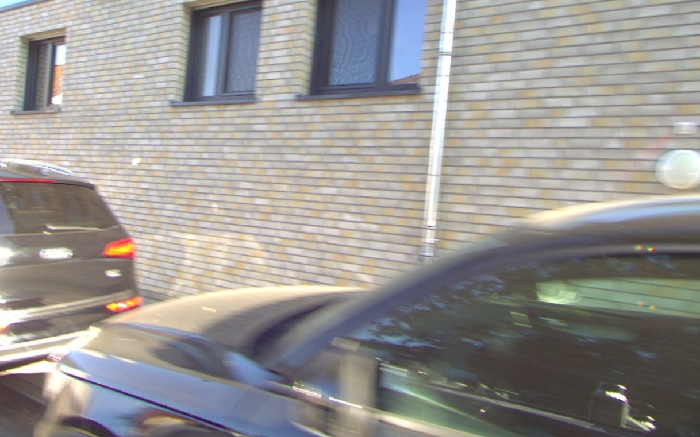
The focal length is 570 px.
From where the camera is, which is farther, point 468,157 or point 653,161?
point 468,157

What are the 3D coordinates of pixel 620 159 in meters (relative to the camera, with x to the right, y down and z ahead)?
(2.05, -0.43, 4.55)

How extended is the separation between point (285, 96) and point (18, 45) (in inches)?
235

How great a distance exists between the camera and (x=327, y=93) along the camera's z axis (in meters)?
6.25

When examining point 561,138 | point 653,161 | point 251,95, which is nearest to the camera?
point 653,161

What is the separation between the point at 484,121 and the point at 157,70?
4485 millimetres

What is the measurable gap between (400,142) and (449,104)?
0.56 meters

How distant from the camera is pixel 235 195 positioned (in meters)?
6.53

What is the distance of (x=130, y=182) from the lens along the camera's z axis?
24.7 ft

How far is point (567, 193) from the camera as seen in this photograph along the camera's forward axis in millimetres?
4746

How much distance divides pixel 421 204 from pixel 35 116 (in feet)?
22.5

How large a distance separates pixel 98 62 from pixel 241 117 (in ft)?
10.00

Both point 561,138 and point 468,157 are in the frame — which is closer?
point 561,138

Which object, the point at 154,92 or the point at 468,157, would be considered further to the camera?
the point at 154,92

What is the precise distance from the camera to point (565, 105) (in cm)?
479

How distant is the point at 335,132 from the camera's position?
586 centimetres

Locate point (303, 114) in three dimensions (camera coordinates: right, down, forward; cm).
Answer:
(-51, -107, 607)

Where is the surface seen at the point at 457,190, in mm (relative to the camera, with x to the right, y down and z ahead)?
(945, -242, 5191)

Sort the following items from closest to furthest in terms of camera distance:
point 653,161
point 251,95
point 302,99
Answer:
1. point 653,161
2. point 302,99
3. point 251,95

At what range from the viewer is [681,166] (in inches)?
170

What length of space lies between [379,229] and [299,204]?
3.26ft

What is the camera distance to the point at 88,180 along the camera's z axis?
316 inches

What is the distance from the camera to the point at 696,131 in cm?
433
